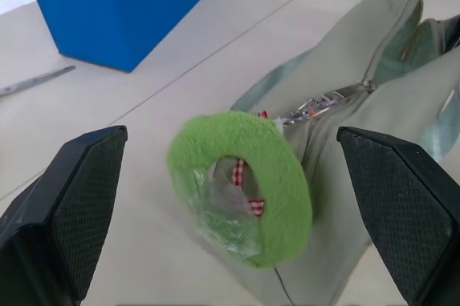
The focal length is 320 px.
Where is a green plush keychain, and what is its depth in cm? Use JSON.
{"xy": [241, 135], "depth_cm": 12.8}
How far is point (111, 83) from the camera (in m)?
0.408
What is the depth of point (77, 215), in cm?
6.6
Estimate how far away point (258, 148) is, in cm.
12.6
